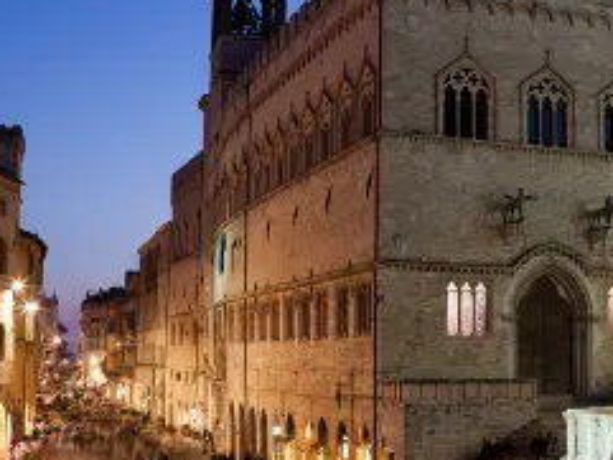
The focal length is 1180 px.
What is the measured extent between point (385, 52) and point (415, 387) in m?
9.91

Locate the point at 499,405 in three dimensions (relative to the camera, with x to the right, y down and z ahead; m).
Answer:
(5.19, 4.73, 31.42)

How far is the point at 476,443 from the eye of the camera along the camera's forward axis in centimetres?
3128

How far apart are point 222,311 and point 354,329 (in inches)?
832

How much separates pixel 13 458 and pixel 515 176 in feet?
93.4

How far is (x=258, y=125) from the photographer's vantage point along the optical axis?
163ft

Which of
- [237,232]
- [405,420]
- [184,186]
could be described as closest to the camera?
[405,420]

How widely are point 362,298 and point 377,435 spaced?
14.3ft

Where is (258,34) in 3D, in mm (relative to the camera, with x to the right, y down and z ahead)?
(-2248, -9412, 57687)

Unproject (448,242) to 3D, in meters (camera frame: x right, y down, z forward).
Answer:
(4.17, 0.37, 34.37)

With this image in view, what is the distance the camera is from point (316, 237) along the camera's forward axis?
4022cm

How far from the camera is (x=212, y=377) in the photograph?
57237 mm

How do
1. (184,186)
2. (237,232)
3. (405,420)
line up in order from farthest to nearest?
(184,186) > (237,232) > (405,420)

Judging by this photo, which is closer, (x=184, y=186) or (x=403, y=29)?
(x=403, y=29)

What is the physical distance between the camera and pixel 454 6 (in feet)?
115

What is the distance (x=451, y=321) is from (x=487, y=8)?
9511 millimetres

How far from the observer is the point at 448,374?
33.9 meters

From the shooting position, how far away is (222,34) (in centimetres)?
5737

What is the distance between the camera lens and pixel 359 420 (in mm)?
34649

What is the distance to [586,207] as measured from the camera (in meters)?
35.8

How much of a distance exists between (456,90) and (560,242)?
5.61m
